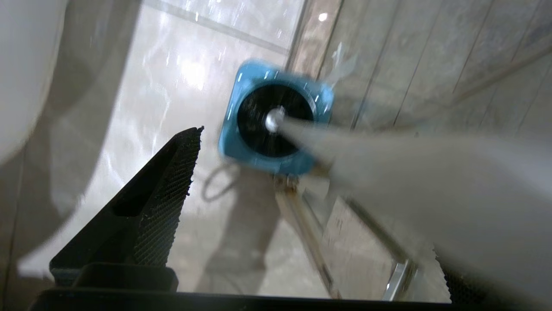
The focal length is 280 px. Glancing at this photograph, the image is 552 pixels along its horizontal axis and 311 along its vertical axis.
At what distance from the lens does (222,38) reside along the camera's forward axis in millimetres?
412

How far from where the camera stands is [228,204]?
18.95 inches

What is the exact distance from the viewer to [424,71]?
44.5 centimetres

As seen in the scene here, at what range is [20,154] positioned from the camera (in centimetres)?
41.5

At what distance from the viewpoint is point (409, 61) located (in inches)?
17.19

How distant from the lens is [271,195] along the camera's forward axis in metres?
0.486

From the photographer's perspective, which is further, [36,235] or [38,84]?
[36,235]

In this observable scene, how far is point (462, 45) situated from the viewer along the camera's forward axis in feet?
1.458

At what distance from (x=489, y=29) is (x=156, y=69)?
1.724 feet

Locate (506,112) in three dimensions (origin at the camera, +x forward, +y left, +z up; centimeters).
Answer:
(50.1, -41.7, 7.5)

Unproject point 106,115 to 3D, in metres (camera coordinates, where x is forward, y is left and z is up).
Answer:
(0.419, 0.255, 0.058)

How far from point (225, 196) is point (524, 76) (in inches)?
22.03

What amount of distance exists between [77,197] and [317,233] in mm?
395

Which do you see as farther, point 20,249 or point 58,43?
point 20,249

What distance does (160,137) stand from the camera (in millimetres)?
437

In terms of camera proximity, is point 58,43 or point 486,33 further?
point 486,33

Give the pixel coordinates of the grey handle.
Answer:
(388, 164)

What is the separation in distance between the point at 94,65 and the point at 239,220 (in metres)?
0.326
